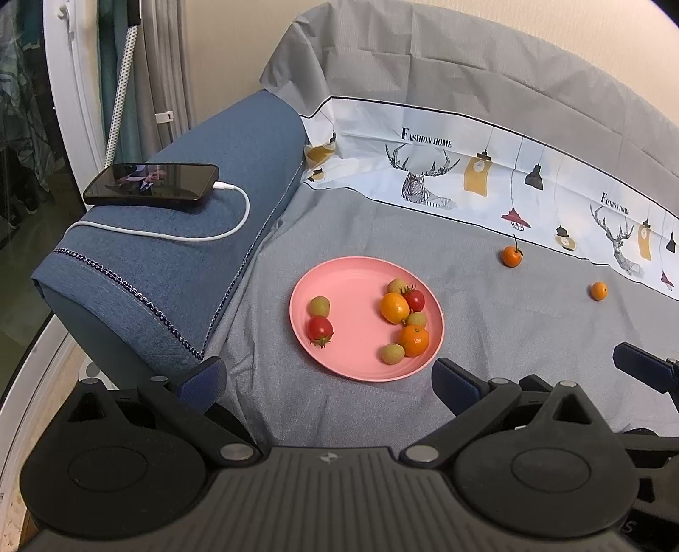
the pink plate camera range: 44.4cm
phone visible: Yes
the smaller stemless orange fruit depth estimate: 46.5cm
estimated depth of the grey cloth near x=488, y=297: 46.0cm
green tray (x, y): Not in frame
